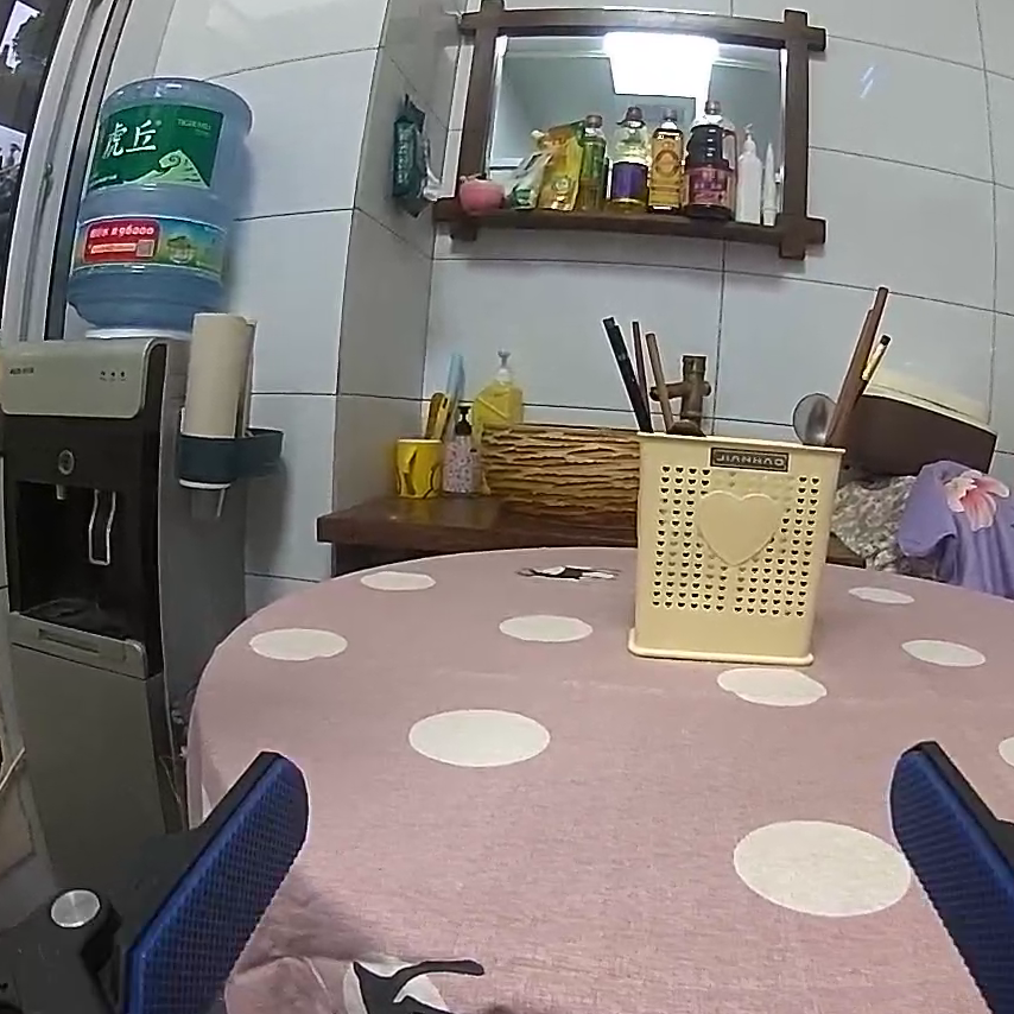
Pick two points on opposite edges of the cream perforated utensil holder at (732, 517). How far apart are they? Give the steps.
Physical size: about 13.0 cm
Opposite edges: (638, 543), (825, 556)
Size in pixels = sqrt((825 - 638)^2 + (556 - 543)^2) = 187 px
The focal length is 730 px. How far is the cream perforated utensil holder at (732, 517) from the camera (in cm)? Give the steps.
Depth = focal length * physical size / size in pixels = 730 * 13.0 / 187 = 50.7 cm
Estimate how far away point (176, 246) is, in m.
0.840
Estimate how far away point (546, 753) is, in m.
0.347
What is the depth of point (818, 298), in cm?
134.6
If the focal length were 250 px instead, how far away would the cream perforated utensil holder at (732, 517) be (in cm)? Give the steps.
Depth = focal length * physical size / size in pixels = 250 * 13.0 / 187 = 17.4 cm
